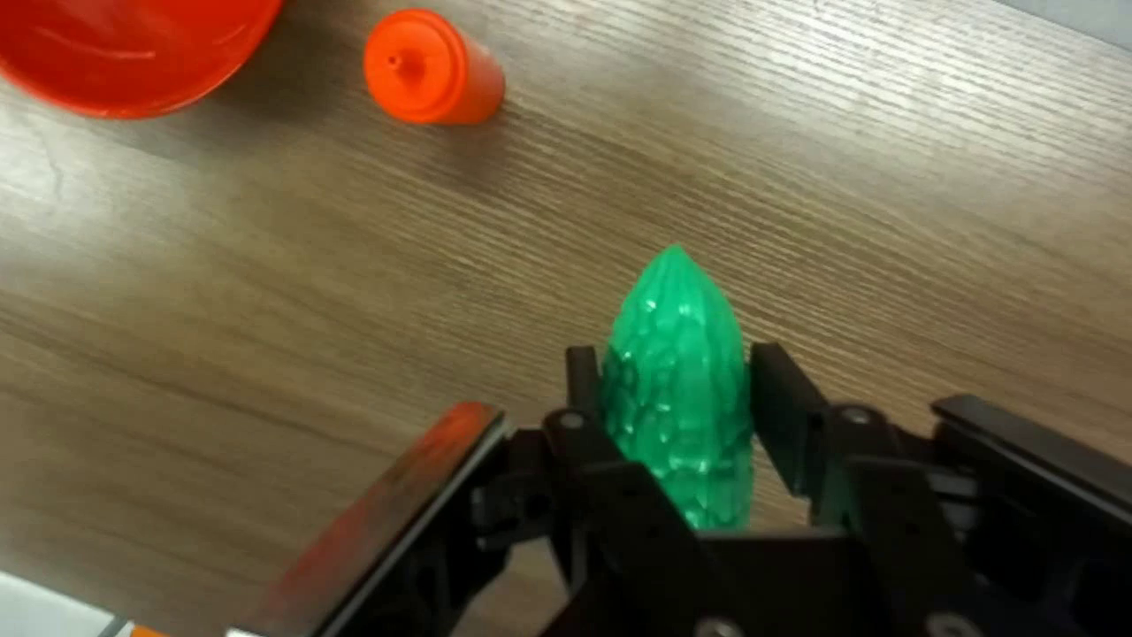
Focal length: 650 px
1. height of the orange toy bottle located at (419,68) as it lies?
It stands 0.096 m high.
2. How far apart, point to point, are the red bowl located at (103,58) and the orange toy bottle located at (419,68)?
0.173 m or so.
